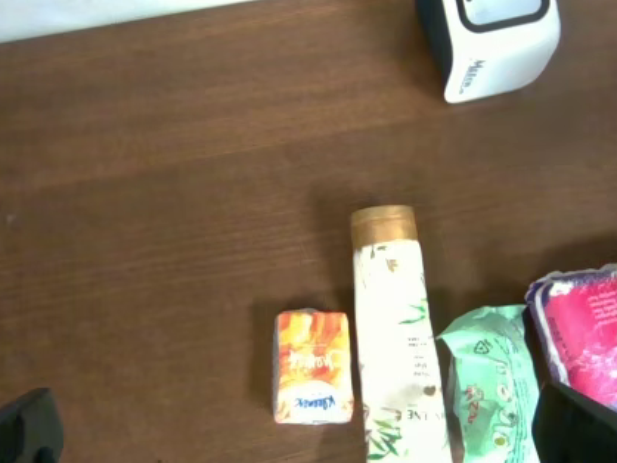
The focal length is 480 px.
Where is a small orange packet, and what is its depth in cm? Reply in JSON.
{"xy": [315, 398], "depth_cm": 33.2}
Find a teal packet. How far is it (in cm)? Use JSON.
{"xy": [492, 381], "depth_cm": 31.2}
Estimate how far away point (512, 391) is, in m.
0.31
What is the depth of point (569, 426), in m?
0.08
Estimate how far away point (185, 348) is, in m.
0.36
